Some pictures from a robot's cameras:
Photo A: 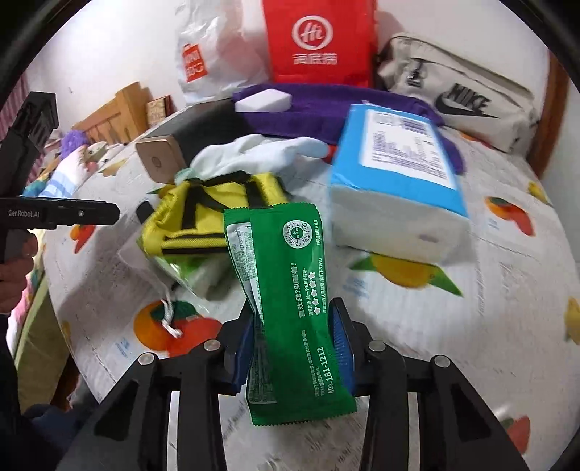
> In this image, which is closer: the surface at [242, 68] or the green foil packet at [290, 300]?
The green foil packet at [290, 300].
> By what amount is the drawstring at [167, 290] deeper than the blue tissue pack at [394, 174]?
Roughly 27 millimeters.
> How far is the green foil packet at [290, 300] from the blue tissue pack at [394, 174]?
Roughly 93 millimeters.
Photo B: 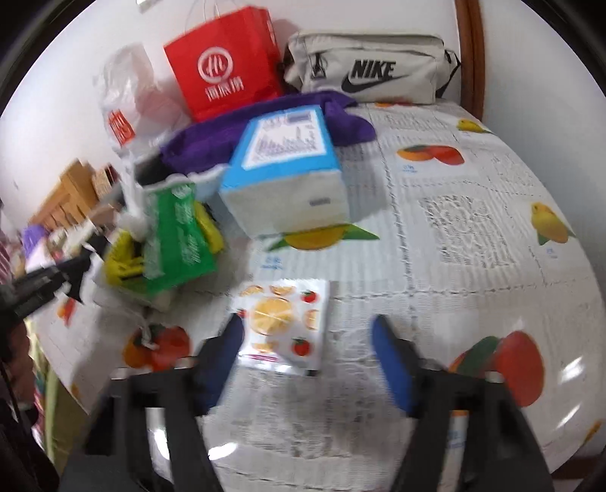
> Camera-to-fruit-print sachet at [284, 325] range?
Roughly 141 millimeters.
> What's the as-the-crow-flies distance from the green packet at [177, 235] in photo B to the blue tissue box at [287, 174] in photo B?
Roughly 92 millimeters.
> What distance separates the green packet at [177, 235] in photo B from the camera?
Roughly 154 millimeters.
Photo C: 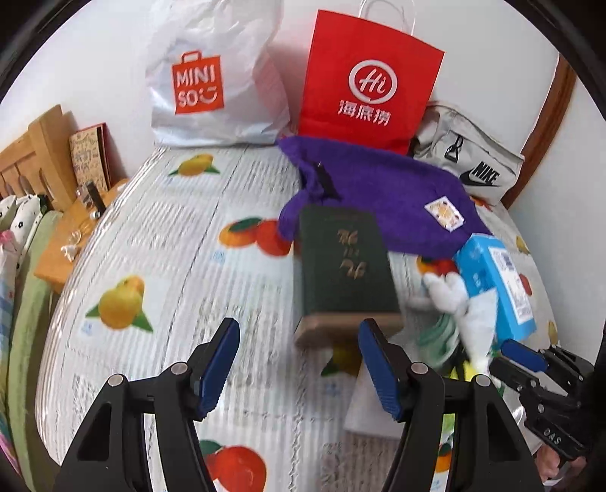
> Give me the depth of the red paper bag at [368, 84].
Roughly 294 millimeters.
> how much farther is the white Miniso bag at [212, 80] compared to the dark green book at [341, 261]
Roughly 52 millimeters.
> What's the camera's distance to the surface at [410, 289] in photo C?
Roughly 252 millimeters.
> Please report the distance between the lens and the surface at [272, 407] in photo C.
Roughly 162 millimeters.
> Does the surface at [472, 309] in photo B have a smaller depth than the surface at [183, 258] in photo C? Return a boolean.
True
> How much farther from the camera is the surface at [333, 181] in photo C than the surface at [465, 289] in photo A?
212 millimeters.
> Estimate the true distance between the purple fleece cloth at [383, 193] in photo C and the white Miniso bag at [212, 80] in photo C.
Roughly 312 millimeters.
